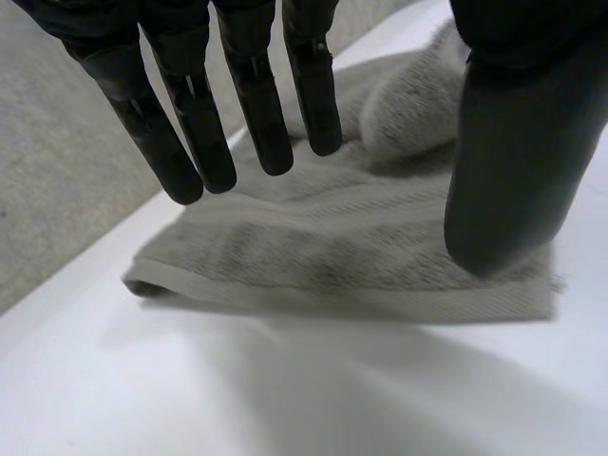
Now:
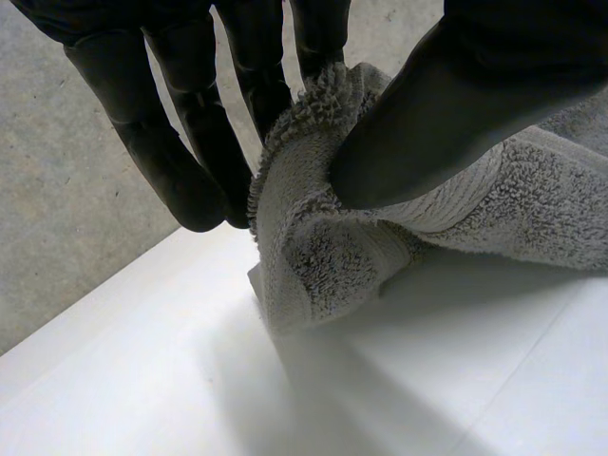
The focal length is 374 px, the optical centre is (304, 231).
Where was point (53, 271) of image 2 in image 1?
out of view
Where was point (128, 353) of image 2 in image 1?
out of view
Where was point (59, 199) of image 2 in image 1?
out of view
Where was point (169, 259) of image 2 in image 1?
[69, 285]
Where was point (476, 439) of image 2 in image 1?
out of view
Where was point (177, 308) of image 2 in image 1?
[61, 345]
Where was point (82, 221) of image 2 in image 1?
out of view
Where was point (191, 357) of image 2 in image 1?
[59, 411]
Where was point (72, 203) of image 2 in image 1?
out of view
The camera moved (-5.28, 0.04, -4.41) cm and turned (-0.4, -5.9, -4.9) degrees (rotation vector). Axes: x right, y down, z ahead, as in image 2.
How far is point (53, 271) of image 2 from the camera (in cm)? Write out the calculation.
Same point in image 1: out of view, so can't triangulate
Estimated depth ≈ 54.4 cm
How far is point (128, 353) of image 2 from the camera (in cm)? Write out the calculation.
Same point in image 1: out of view, so can't triangulate
Estimated depth ≈ 36.1 cm
